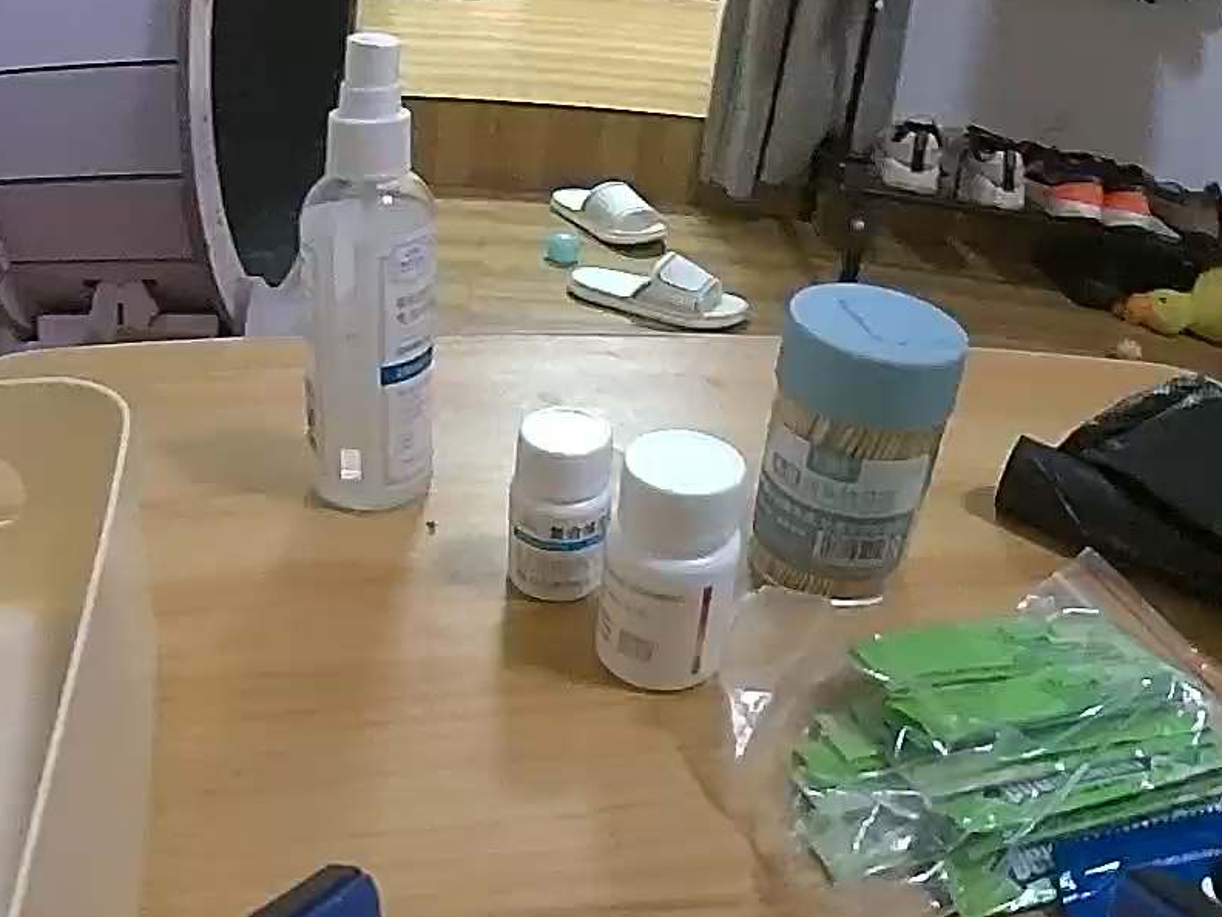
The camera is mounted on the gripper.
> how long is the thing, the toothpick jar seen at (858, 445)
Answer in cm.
Roughly 9 centimeters at its longest.
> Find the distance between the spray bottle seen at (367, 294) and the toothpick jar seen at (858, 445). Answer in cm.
It comes to 14 centimeters.
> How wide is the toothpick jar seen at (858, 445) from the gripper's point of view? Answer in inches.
Somewhere near 2 inches.
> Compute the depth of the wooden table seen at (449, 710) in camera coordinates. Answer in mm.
It's about 275 millimeters away.
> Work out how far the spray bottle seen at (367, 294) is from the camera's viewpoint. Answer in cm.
Approximately 29 centimeters.
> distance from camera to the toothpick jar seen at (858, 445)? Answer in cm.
Close to 30 centimeters.
